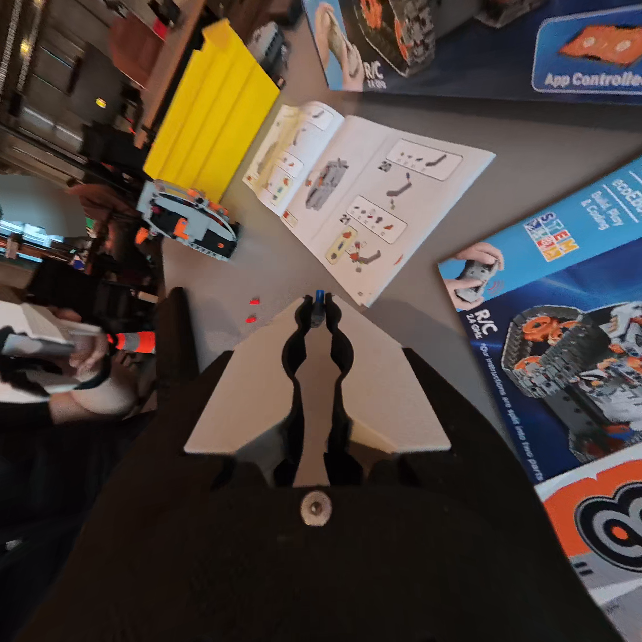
Is the surface at (264, 423) set back farther from the camera than the surface at (255, 128)? Reply YES or NO.
NO
Is the surface at (95, 278) set back farther from the camera than the surface at (439, 385)? Reply YES or NO.
YES
Is the surface at (52, 18) set back farther from the camera than the surface at (565, 530)? Reply YES or NO.
YES
Give me the range from the camera to the surface at (134, 369). Use cm. No need to be exact. Say it as you would aloud.
Two hundred twenty-nine centimetres
Estimate how far the surface at (95, 278) lies from the surface at (565, 530) in the physical scene. Use cm. No need to be exact. Say it as you would aloud.
Three hundred seven centimetres
